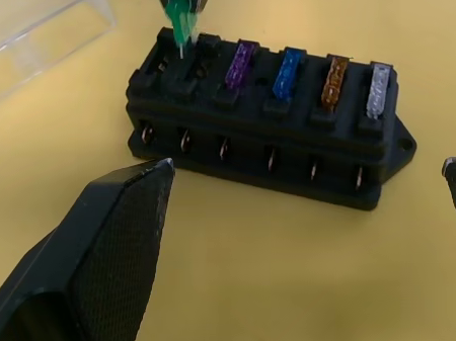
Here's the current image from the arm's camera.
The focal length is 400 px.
**Give me the longest visible dimension of the fuse box.**
115mm.

**Please work out how wide the fuse box is.**
54mm.

**Can you tell how far the fuse box is from the camera?**
140mm.

